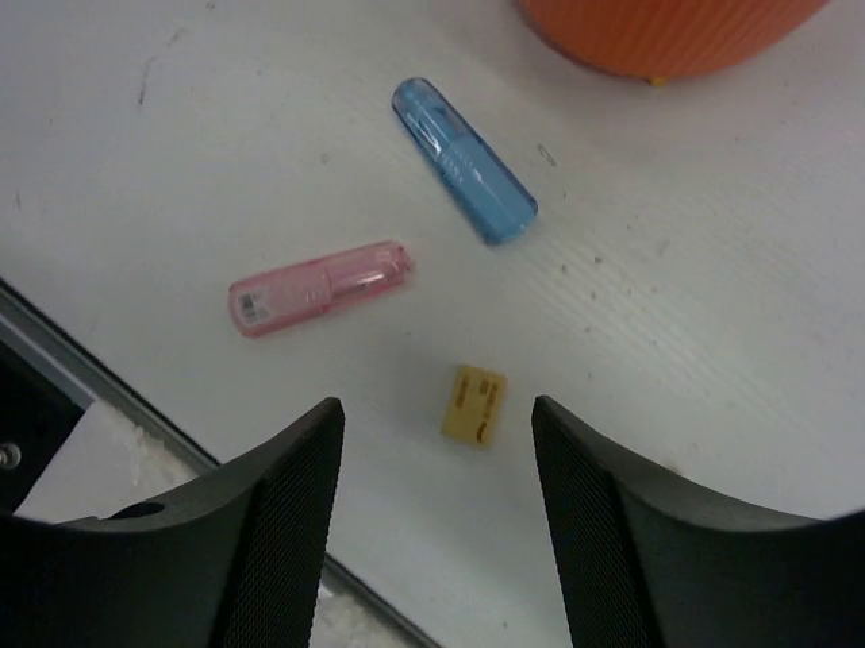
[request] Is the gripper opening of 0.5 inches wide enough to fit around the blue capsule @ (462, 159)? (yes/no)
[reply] no
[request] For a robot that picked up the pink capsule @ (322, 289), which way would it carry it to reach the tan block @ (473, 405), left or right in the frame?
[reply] right
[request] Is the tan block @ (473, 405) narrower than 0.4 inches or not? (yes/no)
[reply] no
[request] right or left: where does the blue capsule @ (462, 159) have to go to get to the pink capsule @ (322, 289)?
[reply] left
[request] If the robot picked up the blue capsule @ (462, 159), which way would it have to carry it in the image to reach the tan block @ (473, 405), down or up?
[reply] down
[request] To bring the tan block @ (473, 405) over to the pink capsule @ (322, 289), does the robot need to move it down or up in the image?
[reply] up
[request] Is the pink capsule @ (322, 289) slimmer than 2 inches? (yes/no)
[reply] yes
